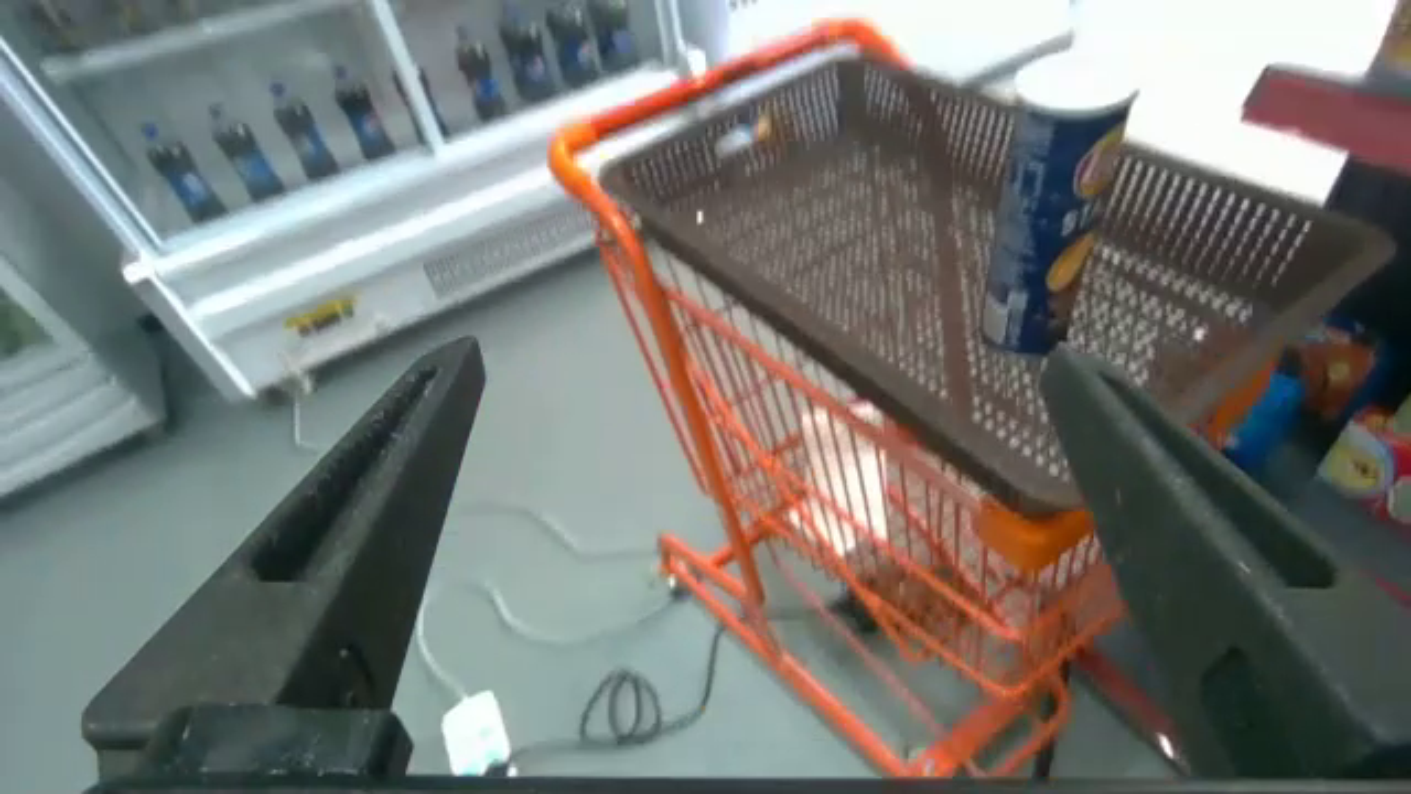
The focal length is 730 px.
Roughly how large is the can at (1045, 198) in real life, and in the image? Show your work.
Real size ≈ 20.7 cm
Edges: (1007, 349), (1083, 55)
Size in the image = √((1083 − 1007)² + (349 − 55)²) = 304 px
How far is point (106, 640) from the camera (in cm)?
136.5
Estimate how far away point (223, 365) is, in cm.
158.2
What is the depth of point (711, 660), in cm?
121.8
